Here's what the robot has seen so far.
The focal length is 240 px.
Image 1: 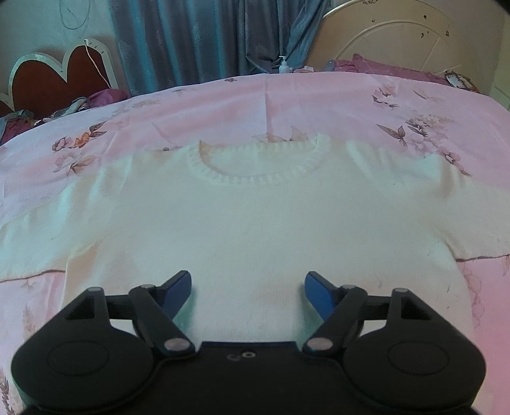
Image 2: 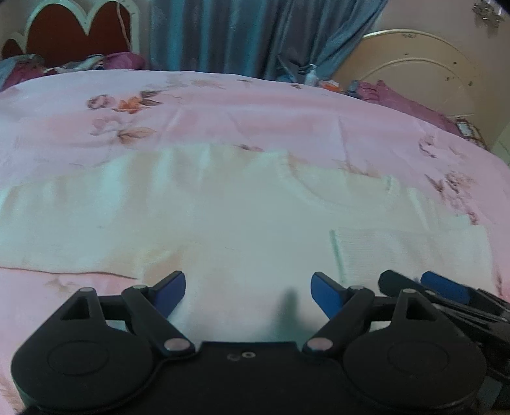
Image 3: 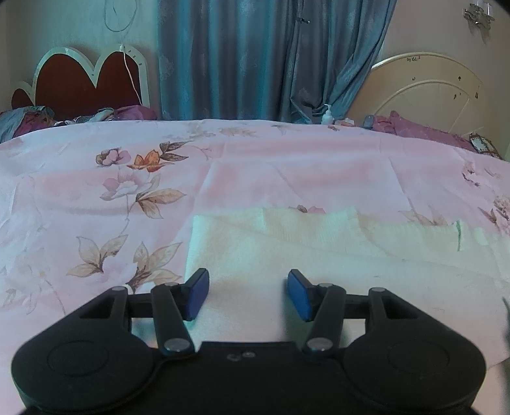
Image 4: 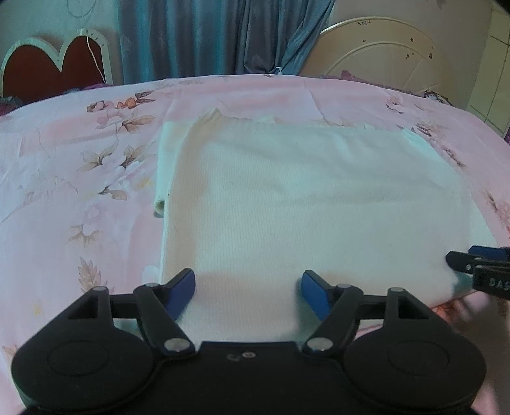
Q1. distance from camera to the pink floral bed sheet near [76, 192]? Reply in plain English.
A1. From where the picture was taken, the pink floral bed sheet near [76, 192] is about 0.204m away.

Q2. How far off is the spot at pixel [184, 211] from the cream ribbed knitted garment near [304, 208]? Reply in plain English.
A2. Measured point to point, the cream ribbed knitted garment near [304, 208] and the spot at pixel [184, 211] are 0.103m apart.

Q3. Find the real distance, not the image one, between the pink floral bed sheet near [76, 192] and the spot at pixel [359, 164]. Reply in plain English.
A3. The real-world distance between the pink floral bed sheet near [76, 192] and the spot at pixel [359, 164] is approximately 0.318m.

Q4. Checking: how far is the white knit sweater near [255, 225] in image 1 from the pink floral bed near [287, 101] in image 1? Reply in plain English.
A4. Going straight from the white knit sweater near [255, 225] in image 1 to the pink floral bed near [287, 101] in image 1 covers 0.246m.

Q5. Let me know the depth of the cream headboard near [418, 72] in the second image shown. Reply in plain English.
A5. Looking through the camera, the cream headboard near [418, 72] in the second image shown is about 1.229m away.

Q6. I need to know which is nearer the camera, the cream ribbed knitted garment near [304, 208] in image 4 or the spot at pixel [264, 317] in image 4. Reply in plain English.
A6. Weighing the cream ribbed knitted garment near [304, 208] in image 4 against the spot at pixel [264, 317] in image 4 for camera distance, the nearer is the spot at pixel [264, 317] in image 4.

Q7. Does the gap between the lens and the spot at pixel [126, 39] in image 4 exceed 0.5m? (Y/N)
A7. Y

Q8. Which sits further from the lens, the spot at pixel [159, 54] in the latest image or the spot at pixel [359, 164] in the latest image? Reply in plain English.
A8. Out of the spot at pixel [359, 164] in the latest image and the spot at pixel [159, 54] in the latest image, the one further from the camera is the spot at pixel [159, 54] in the latest image.

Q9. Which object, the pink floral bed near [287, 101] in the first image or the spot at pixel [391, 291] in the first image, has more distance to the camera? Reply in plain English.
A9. As for the pink floral bed near [287, 101] in the first image and the spot at pixel [391, 291] in the first image, the farther away is the pink floral bed near [287, 101] in the first image.

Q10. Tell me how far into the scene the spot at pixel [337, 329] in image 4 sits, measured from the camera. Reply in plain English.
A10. Seen from the camera, the spot at pixel [337, 329] in image 4 lies at a depth of 0.067m.

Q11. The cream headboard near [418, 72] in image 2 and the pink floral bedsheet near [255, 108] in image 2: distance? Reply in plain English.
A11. The direct distance between the cream headboard near [418, 72] in image 2 and the pink floral bedsheet near [255, 108] in image 2 works out to 1.676m.

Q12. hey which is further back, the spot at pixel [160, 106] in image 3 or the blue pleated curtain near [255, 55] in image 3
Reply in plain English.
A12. Of the pair the spot at pixel [160, 106] in image 3 and the blue pleated curtain near [255, 55] in image 3, the one farther out is the spot at pixel [160, 106] in image 3.

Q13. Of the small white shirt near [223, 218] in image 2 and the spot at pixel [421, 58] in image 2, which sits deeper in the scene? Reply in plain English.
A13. Seen from the camera, of the small white shirt near [223, 218] in image 2 and the spot at pixel [421, 58] in image 2 the further one is the spot at pixel [421, 58] in image 2.

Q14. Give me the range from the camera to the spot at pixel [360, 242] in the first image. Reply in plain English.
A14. The depth of the spot at pixel [360, 242] in the first image is 0.194m.

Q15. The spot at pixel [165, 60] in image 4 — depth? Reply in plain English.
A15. The z-distance from the camera to the spot at pixel [165, 60] in image 4 is 1.217m.

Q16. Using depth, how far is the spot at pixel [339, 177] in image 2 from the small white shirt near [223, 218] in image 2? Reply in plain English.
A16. As the crow flies, the spot at pixel [339, 177] in image 2 to the small white shirt near [223, 218] in image 2 is 0.156m.

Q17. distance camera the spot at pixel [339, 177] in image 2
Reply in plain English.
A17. Measured from the camera, the spot at pixel [339, 177] in image 2 is 0.284m away.

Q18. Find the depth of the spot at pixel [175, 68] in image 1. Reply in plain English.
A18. The z-distance from the camera to the spot at pixel [175, 68] in image 1 is 1.260m.

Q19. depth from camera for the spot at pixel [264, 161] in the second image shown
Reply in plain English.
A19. The camera sees the spot at pixel [264, 161] in the second image shown at a depth of 0.275m.

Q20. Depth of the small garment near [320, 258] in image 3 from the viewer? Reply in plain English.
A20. The z-distance from the camera to the small garment near [320, 258] in image 3 is 0.182m.

